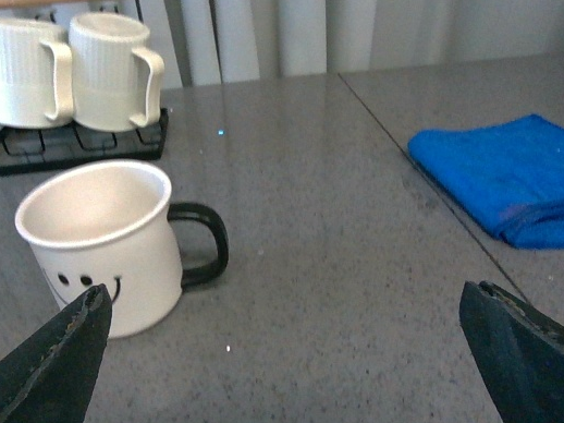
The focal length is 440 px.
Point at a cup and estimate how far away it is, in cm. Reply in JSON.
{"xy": [108, 251], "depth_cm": 24.2}
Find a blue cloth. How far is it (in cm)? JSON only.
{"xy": [514, 173], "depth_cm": 38.9}
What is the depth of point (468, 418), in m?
0.228
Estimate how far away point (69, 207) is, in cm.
30.3
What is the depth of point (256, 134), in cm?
54.0
